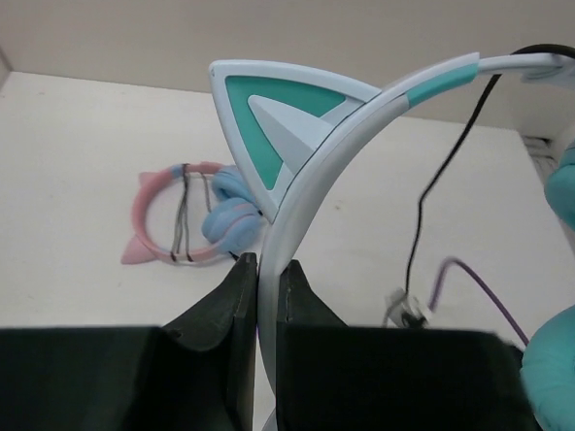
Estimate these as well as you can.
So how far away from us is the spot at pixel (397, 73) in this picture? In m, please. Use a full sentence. The camera sees the spot at pixel (397, 73) at a depth of 0.754 metres.
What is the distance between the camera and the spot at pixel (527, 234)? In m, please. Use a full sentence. In this image, the depth of the spot at pixel (527, 234) is roughly 0.731 metres.
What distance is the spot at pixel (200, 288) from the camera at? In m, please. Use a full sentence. From where the picture was taken, the spot at pixel (200, 288) is about 0.567 metres away.
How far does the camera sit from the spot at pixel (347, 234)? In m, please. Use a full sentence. The spot at pixel (347, 234) lies at roughly 0.661 metres from the camera.
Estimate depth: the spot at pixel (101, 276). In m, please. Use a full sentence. The camera sees the spot at pixel (101, 276) at a depth of 0.552 metres.
